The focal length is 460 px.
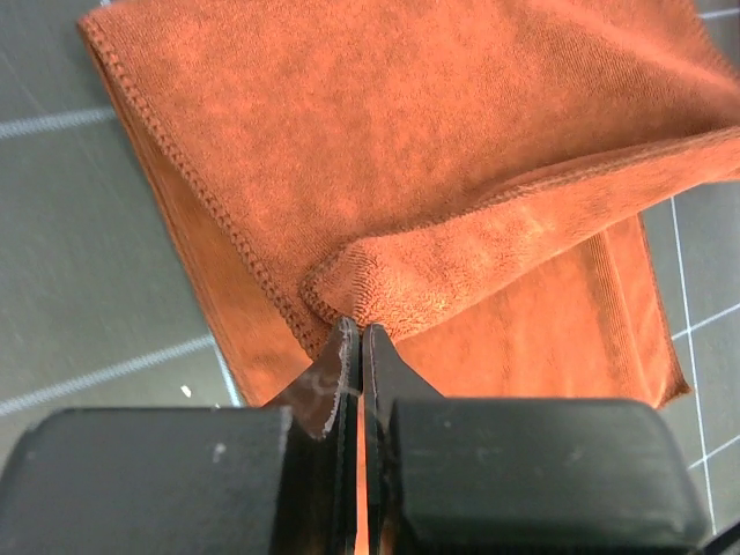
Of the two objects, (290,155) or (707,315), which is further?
(707,315)

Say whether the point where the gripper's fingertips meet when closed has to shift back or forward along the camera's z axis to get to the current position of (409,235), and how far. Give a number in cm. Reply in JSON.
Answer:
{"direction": "forward", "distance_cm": 2.9}

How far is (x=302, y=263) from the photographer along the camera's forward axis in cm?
19.0

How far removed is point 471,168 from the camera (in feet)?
0.765

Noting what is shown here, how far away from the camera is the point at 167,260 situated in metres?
0.205

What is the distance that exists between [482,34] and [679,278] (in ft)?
0.751

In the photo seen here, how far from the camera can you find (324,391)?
89 millimetres

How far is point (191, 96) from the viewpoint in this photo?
0.619 ft

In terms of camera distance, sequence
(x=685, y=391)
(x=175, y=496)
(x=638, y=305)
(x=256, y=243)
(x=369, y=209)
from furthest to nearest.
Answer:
(x=685, y=391) > (x=638, y=305) > (x=369, y=209) > (x=256, y=243) > (x=175, y=496)

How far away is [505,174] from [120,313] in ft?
0.652

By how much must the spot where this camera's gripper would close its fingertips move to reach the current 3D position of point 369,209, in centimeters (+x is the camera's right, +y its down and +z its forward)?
(0.3, -5.1, 6.4)

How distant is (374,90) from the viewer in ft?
0.716

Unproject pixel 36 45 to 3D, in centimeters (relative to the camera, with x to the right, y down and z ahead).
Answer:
(-13.5, -9.5, 18.2)

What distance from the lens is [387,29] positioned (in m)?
0.219

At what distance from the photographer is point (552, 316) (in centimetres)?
27.8

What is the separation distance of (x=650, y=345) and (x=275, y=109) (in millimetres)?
292

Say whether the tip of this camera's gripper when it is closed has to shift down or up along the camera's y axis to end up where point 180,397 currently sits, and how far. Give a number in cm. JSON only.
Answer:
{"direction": "down", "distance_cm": 3.7}

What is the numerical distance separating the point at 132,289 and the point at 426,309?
5.17 inches

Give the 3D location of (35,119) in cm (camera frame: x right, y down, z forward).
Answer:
(-13.7, -6.5, 18.3)

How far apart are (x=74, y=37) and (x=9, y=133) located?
4.8 centimetres

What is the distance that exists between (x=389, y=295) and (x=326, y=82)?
114mm

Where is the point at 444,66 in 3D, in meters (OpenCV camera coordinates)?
(0.037, -0.108, 0.228)

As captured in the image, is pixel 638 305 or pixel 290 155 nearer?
pixel 290 155

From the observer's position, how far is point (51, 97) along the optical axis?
0.185m

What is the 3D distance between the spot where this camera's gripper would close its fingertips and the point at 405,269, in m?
0.031

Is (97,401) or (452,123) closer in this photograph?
(97,401)

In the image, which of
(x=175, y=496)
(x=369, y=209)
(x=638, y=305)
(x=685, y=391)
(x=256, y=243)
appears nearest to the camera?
(x=175, y=496)
